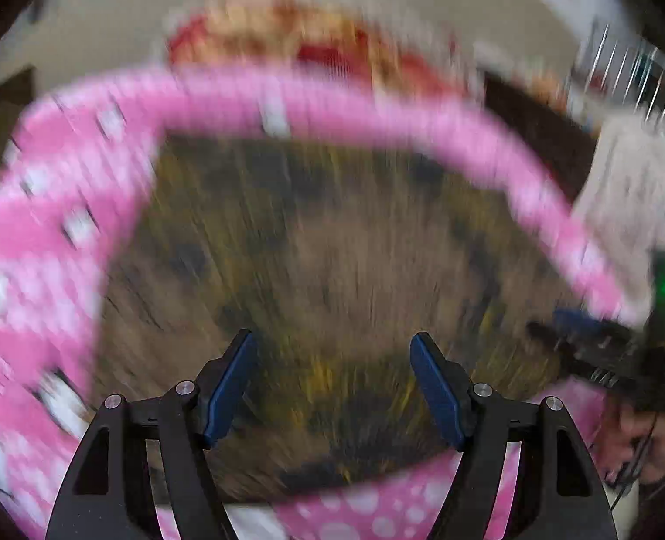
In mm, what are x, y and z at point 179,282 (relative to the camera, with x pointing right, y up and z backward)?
(-89, -7, -138)

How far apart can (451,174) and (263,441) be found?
310 millimetres

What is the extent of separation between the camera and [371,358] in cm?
14.2

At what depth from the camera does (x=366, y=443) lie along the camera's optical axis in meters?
0.113

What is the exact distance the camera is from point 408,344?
6.03 inches

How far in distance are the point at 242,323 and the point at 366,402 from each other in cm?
7.8

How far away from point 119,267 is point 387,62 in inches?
33.77

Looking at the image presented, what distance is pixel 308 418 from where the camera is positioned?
116 millimetres

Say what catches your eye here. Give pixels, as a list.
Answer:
- pink spotted cover [66,195]
- pale cloth [632,195]

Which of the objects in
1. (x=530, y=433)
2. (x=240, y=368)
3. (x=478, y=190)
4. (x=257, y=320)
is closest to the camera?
(x=530, y=433)

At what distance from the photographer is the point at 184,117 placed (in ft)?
0.682

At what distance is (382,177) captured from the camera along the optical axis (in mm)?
238

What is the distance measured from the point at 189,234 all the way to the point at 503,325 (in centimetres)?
23.8

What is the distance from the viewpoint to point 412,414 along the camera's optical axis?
0.414 feet

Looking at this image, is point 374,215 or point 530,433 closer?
point 530,433

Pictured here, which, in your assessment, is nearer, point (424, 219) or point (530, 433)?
point (530, 433)

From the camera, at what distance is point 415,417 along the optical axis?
0.125 metres

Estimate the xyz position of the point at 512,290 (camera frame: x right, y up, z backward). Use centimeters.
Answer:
(16.6, -1.8, -20.8)
